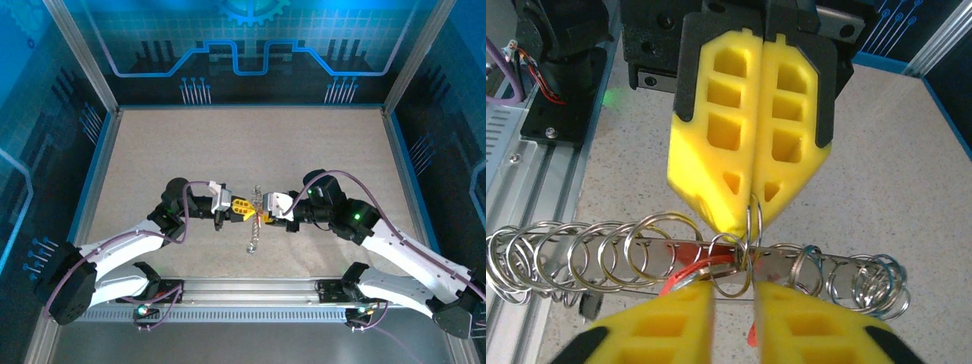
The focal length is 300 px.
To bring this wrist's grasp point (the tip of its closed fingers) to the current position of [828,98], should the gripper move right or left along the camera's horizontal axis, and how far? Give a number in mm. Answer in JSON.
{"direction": "right", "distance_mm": 31}

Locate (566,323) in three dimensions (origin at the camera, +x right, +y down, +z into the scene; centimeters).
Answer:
(-15.2, 12.9, 27.3)

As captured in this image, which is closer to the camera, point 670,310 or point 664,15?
point 670,310

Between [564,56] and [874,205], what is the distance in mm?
467

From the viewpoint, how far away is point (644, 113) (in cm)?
43.6

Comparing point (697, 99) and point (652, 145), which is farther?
point (652, 145)

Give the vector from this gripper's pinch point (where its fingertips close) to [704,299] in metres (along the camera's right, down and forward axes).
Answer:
(-0.008, -0.005, -0.017)

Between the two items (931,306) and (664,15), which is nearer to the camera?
(664,15)

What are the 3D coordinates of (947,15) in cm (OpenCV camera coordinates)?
(50.8, -39.7, 69.0)

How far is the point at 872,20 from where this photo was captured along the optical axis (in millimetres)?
122

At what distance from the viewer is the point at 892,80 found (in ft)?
2.290

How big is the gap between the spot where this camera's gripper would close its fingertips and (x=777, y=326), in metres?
0.031

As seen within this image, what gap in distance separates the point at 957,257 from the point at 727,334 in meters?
0.381

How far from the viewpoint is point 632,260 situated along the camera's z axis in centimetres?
10.8

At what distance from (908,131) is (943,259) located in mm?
277

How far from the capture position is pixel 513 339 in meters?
0.256

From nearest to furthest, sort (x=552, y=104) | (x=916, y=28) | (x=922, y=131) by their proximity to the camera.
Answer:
1. (x=552, y=104)
2. (x=922, y=131)
3. (x=916, y=28)

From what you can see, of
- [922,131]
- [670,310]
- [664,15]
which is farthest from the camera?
[922,131]

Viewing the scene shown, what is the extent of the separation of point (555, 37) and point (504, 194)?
0.579 feet

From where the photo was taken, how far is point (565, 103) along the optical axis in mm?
389

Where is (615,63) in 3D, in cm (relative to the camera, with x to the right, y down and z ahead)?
(-18.5, -19.7, 47.6)

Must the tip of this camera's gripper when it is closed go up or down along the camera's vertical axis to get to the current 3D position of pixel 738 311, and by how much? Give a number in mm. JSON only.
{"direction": "down", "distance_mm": 102}

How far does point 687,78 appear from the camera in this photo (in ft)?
0.290

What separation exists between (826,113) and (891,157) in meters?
0.514

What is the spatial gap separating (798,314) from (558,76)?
1.303ft

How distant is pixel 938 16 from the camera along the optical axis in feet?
2.264

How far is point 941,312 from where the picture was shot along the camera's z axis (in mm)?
389
